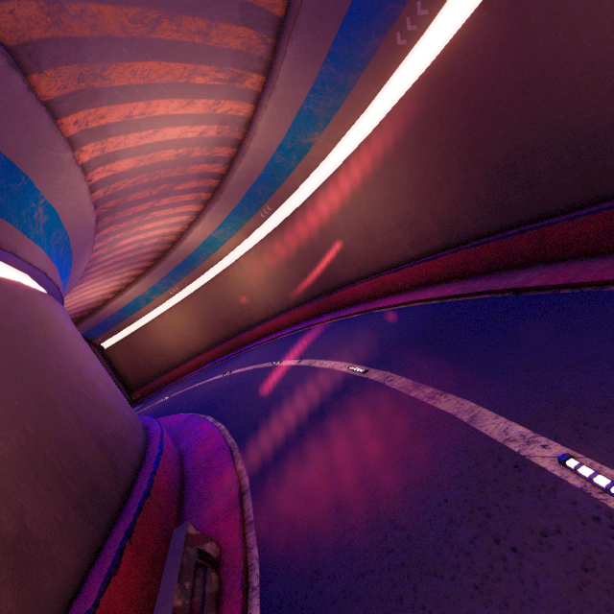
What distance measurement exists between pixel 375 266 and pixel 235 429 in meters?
11.9

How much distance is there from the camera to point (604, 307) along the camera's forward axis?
661 cm

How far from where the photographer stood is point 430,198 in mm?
13219

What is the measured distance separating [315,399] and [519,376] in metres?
6.06

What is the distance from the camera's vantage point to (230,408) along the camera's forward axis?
14.7 m

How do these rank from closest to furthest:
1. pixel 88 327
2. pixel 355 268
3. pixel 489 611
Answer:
pixel 489 611
pixel 355 268
pixel 88 327

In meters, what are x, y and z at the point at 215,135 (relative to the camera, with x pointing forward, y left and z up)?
(15.50, 4.63, 8.65)

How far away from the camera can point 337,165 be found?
676 inches

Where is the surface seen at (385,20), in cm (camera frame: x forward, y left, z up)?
(1003, -255, 936)

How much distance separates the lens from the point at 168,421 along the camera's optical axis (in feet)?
61.1

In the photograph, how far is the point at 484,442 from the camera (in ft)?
16.7

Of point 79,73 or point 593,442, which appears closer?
point 593,442

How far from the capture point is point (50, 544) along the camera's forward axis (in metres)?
4.88

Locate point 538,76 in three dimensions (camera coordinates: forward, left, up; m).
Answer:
(8.12, -6.13, 6.10)

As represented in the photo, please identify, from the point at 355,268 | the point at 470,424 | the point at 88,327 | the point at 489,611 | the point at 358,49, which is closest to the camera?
the point at 489,611

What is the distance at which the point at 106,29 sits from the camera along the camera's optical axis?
8102 mm

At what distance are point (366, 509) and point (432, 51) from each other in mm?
13608

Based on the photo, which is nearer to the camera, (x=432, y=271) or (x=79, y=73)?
(x=79, y=73)

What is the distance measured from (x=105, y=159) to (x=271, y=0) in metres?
8.54

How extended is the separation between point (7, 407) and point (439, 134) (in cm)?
1449

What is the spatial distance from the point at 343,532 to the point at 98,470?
563 cm

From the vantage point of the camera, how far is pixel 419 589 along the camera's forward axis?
3676 mm
